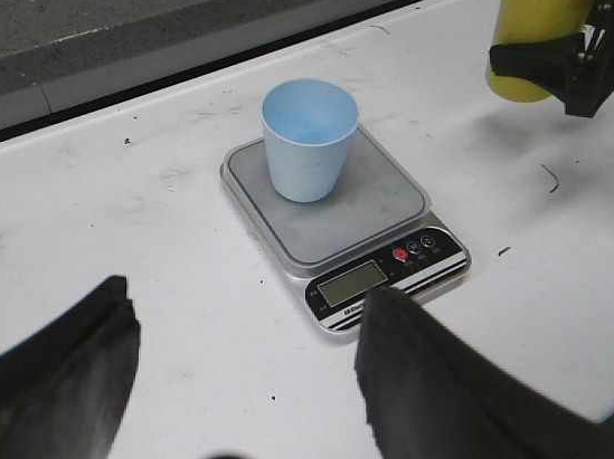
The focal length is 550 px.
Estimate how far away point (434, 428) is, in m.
0.086
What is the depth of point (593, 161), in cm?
54.8
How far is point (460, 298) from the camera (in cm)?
44.9
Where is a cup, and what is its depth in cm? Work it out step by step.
Pixel: (310, 115)
Endpoints: (310, 78), (310, 201)
Span in the image = 201 - 78 = 123 px
True span ≈ 10.0 cm
Depth = focal length * true span / span in the image = 550 * 10.0 / 123 = 44.7 cm
